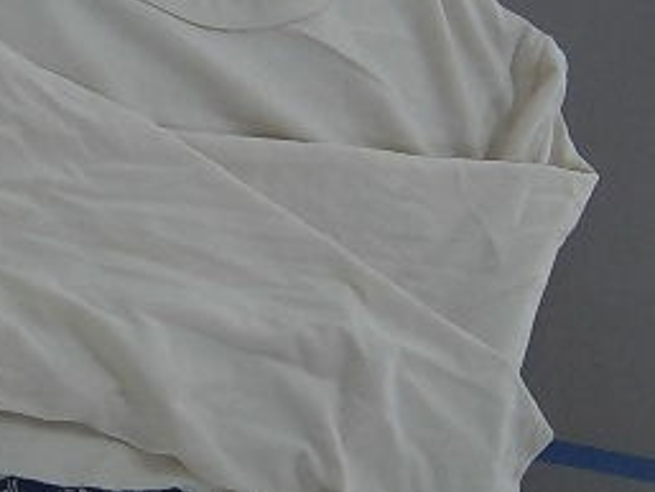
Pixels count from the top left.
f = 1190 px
Prompt: Tell me the distance from the camera to the spot at (164, 70). A rough figure will do. Write numbers in words.
Response: Seventeen inches.

Prompt: Tell me the distance from the camera to the spot at (330, 238). A rough figure will do. Write numbers in words.
Response: Eighteen inches.

Prompt: Tell me the distance from the camera to the spot at (243, 110). A rough figure will do. Write numbers in words.
Response: Seventeen inches.

